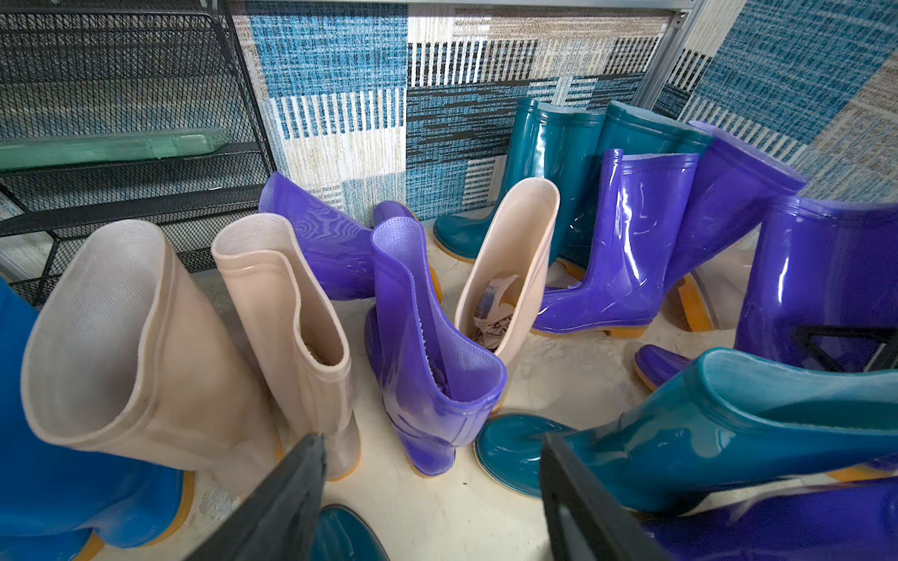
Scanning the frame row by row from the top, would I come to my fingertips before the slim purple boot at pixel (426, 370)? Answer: no
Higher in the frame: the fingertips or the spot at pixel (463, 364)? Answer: the spot at pixel (463, 364)
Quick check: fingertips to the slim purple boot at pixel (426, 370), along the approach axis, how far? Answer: about 3.0 inches
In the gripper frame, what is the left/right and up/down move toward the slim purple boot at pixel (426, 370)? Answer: left: 0.2 inches; down: 1.7 inches
